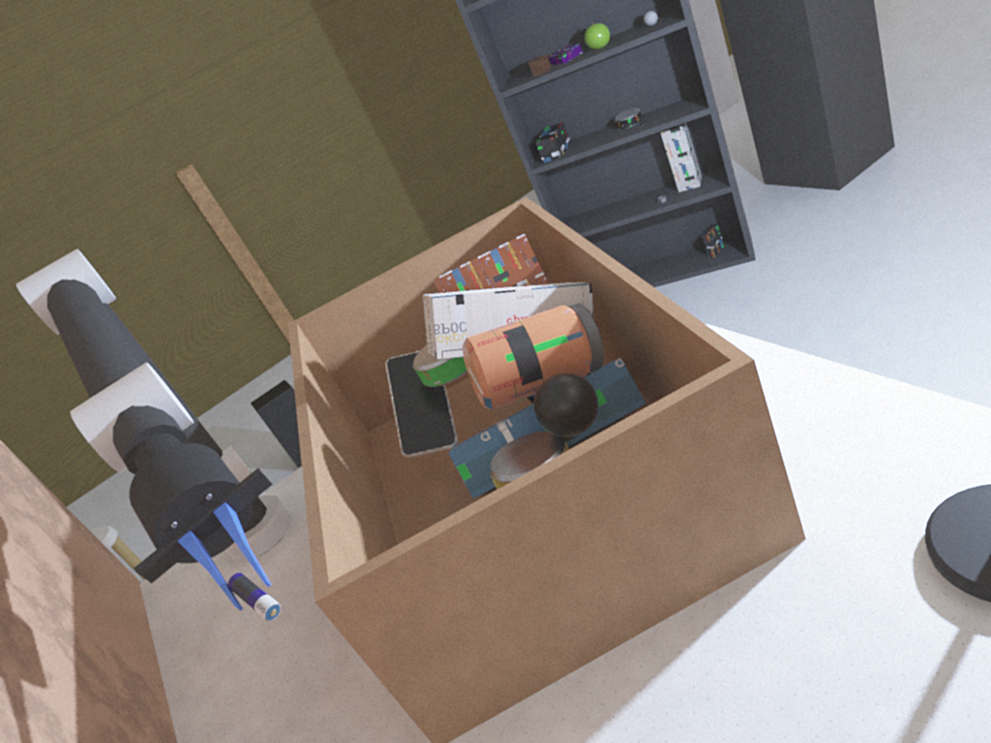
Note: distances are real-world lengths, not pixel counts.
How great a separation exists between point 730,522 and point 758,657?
114 mm

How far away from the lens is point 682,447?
24.79 inches

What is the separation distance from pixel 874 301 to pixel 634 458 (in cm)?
179.4

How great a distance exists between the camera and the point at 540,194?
8.326 ft

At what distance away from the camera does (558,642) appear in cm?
68.7

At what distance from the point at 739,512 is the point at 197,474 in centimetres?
47.1

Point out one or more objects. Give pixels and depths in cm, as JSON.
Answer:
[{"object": "jar", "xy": [531, 353], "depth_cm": 79.6}, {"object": "battery", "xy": [254, 596], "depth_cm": 56.4}]

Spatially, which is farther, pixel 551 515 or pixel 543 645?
pixel 543 645

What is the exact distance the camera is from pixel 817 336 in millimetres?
2100

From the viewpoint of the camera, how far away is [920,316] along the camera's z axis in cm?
199.2

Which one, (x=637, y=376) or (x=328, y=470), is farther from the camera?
(x=637, y=376)

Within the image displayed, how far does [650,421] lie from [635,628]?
0.732 ft

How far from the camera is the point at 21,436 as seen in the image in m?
3.052

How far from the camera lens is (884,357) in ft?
6.322

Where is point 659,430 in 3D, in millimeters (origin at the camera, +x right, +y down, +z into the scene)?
(133, 48, 615)

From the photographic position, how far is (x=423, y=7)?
11.268 ft

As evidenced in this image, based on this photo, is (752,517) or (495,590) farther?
(752,517)

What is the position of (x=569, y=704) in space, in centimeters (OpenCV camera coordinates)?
(6.7, 30.1, 68.3)
